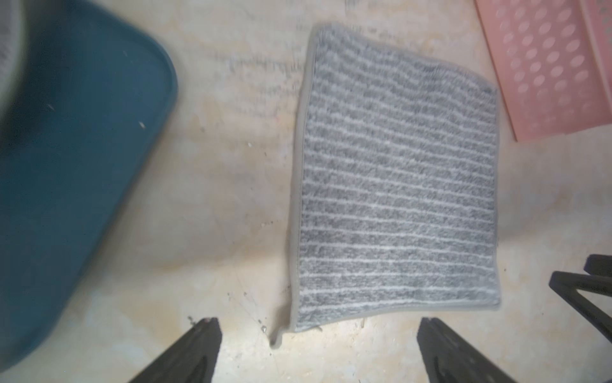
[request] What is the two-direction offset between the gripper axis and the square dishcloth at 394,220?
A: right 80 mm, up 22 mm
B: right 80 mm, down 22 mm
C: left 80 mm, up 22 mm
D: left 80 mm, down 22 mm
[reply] B
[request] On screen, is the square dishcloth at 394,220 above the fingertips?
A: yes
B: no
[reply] A
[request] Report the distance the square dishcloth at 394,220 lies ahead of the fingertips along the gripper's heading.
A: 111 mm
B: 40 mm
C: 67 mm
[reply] A
